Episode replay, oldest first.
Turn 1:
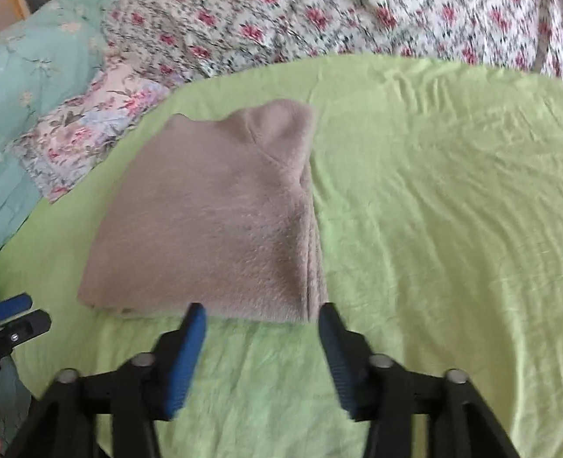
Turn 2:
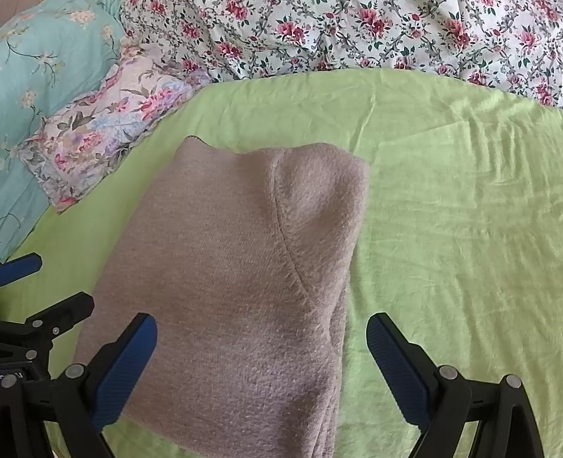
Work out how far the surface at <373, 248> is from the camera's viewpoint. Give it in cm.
23.1cm
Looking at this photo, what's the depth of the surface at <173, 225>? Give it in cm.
22.1cm
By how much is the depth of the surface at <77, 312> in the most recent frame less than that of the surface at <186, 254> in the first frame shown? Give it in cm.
7.8cm
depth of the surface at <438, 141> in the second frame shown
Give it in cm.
28.5cm
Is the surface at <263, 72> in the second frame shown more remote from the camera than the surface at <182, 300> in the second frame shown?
yes
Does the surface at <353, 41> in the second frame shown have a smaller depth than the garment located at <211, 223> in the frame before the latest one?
no
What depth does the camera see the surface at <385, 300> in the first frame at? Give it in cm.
19.1cm
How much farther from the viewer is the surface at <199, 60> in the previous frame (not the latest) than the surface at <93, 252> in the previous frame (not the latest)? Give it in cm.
32.3cm
